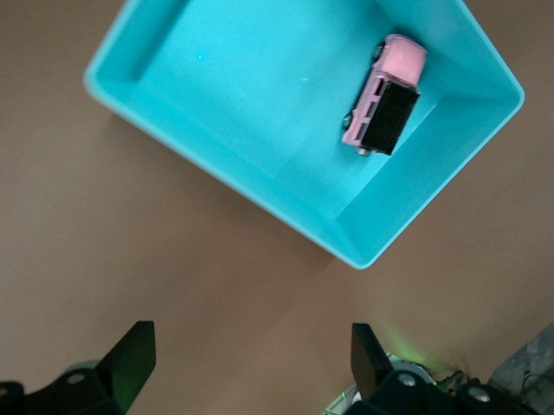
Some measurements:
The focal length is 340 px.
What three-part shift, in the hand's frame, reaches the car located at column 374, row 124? right 0.115 m, up 0.126 m, forward 0.209 m
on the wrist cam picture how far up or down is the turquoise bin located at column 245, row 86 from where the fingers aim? up 0.168 m
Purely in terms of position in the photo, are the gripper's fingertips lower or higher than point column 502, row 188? lower
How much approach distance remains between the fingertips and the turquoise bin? 0.218 m
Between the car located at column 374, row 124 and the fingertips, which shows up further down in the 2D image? the fingertips
